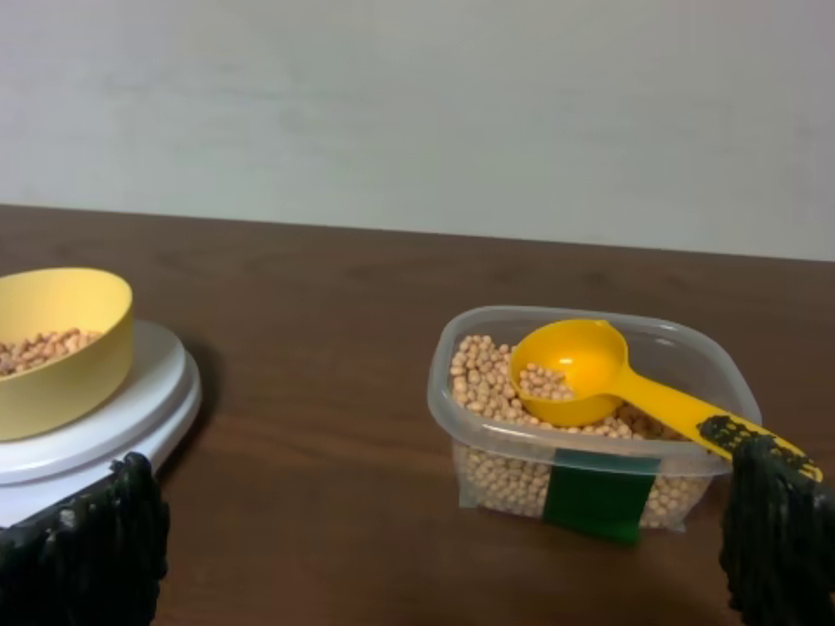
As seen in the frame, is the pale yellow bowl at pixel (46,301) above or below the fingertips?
The pale yellow bowl at pixel (46,301) appears above the fingertips in the frame.
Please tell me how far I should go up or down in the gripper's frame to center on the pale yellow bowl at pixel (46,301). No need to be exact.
It's 7 centimetres down in the gripper's frame.
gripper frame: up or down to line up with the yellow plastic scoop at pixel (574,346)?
It's down.
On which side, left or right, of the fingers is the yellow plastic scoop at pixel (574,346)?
Looks like right.
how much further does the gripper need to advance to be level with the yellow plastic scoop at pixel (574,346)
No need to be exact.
Still 22 centimetres.
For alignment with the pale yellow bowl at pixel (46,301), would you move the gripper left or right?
That's left.
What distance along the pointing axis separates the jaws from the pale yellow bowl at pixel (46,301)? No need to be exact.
24 centimetres in the pointing direction.
